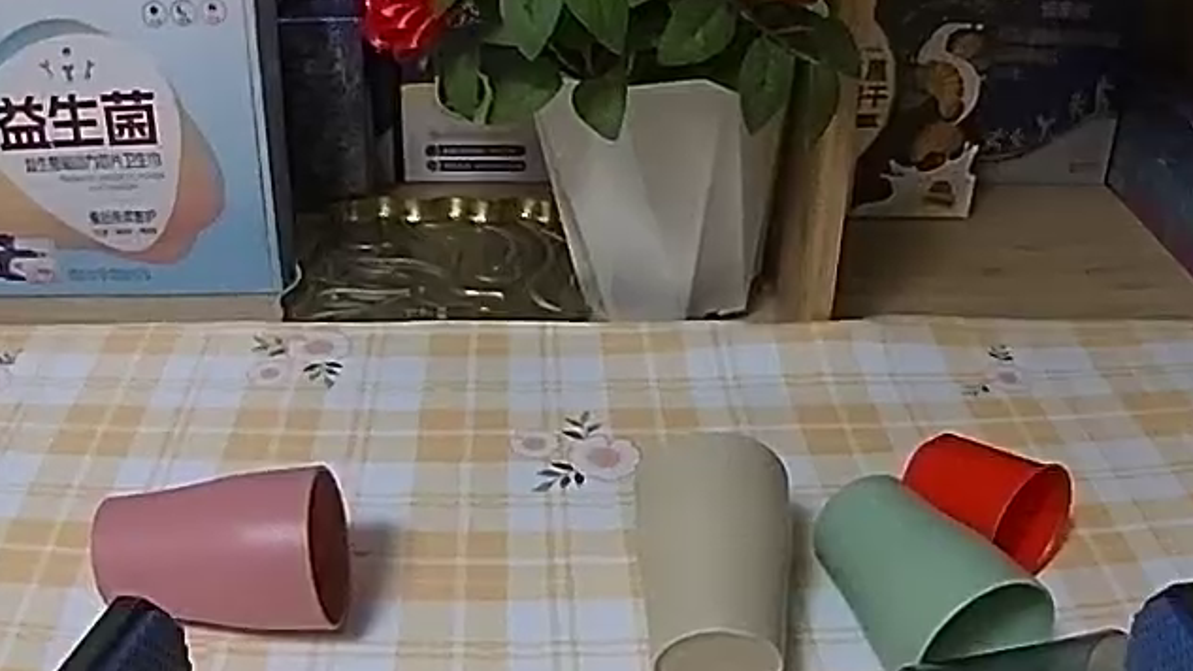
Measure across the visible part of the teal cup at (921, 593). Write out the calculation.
Real size: about 6.3 cm
Edge pixels: (876, 650), (972, 530)
Apparent size = sqrt((972 - 876)^2 + (650 - 530)^2) = 154 px
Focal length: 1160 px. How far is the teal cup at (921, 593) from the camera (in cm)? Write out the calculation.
Depth = focal length * real size / apparent size = 1160 * 6.3 / 154 = 47.5 cm
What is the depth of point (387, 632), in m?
0.49
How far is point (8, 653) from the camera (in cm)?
44.7
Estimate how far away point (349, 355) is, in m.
0.69
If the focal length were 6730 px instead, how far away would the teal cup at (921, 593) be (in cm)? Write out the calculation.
Depth = focal length * real size / apparent size = 6730 * 6.3 / 154 = 275.3 cm
